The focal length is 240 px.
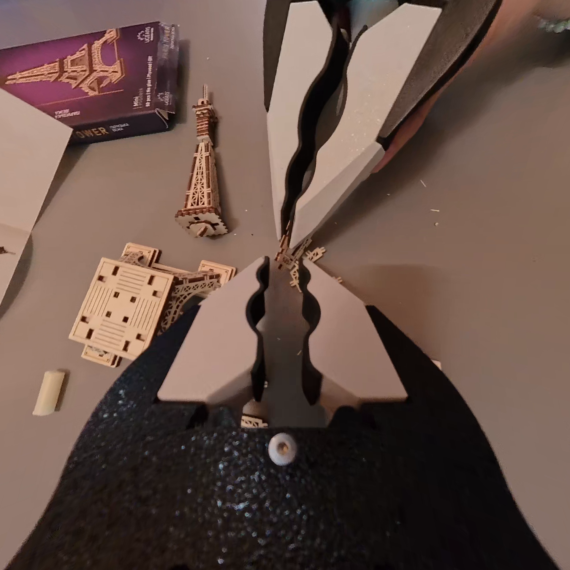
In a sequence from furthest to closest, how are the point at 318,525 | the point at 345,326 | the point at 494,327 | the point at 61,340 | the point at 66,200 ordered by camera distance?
the point at 66,200, the point at 61,340, the point at 494,327, the point at 345,326, the point at 318,525

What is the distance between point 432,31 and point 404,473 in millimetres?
130

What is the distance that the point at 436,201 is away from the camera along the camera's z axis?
16.2 cm

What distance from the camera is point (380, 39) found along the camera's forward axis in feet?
0.29

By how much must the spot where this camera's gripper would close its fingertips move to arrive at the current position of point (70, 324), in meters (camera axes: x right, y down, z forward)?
(-0.151, 0.042, 0.016)

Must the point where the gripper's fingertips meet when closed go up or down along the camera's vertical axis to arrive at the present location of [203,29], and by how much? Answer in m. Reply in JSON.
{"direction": "up", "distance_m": 0.214}

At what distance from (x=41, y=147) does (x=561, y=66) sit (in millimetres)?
386

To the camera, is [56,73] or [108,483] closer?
[108,483]

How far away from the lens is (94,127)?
18.6 cm

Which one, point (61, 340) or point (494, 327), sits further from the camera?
point (61, 340)

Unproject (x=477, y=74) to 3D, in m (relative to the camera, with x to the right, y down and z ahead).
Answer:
(0.144, -0.157, 0.178)

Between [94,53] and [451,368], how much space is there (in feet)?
1.15

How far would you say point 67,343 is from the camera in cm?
16.5

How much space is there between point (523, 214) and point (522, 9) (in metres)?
0.10

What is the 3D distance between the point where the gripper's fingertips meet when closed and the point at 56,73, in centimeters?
24.7

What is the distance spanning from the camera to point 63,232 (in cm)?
18.4

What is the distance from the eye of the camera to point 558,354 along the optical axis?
13.7 centimetres

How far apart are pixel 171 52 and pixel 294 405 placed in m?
0.28

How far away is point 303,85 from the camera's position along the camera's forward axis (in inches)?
4.20

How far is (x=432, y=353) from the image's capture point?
143 mm

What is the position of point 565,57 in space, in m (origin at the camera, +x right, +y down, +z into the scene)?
(0.204, -0.166, 0.174)

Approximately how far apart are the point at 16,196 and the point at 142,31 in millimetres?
165

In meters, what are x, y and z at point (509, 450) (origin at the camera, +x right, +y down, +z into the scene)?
(0.121, 0.090, 0.130)

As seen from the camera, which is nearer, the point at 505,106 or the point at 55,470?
the point at 55,470

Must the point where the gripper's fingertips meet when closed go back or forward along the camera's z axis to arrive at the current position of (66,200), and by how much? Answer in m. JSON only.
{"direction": "forward", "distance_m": 0.037}

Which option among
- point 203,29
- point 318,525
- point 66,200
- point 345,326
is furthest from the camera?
point 203,29

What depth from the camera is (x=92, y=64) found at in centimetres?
19.2
